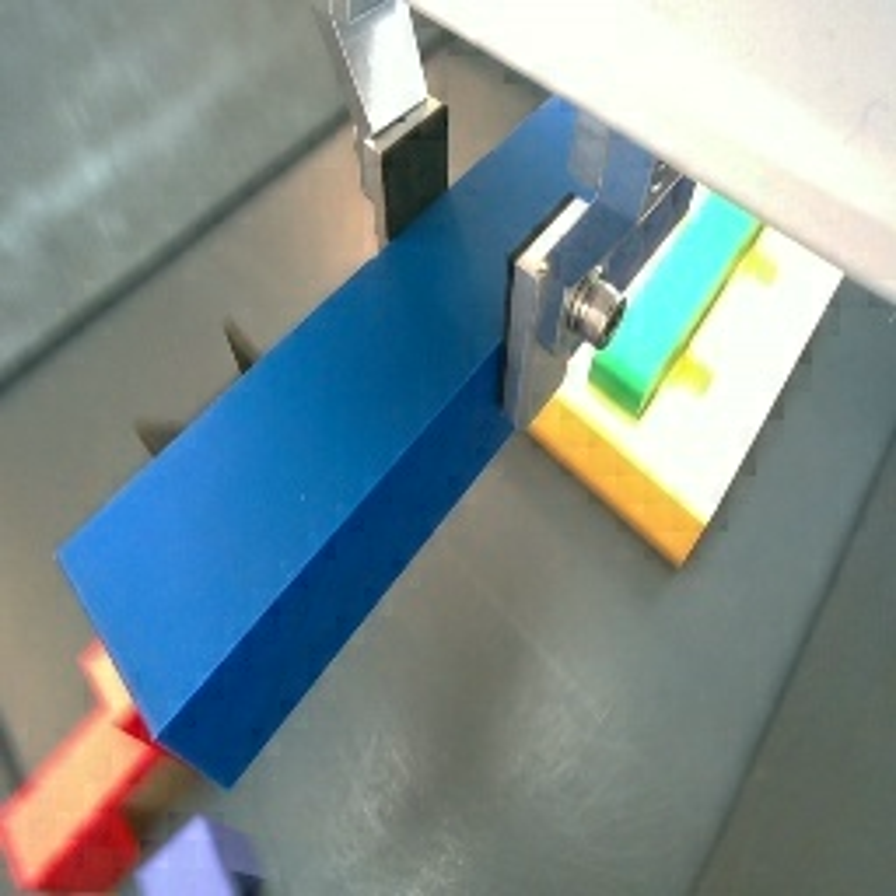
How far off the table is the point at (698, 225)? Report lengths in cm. 8.1 cm
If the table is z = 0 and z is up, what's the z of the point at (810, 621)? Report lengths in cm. 0.0 cm
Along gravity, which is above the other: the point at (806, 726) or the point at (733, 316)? The point at (733, 316)
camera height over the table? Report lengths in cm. 34.0 cm
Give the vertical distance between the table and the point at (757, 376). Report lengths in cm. 5.5 cm
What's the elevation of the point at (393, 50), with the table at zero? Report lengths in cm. 27.2 cm
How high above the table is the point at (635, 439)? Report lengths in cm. 5.4 cm
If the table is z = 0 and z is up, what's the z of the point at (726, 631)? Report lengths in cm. 0.0 cm
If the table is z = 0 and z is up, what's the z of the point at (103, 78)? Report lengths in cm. 8.7 cm
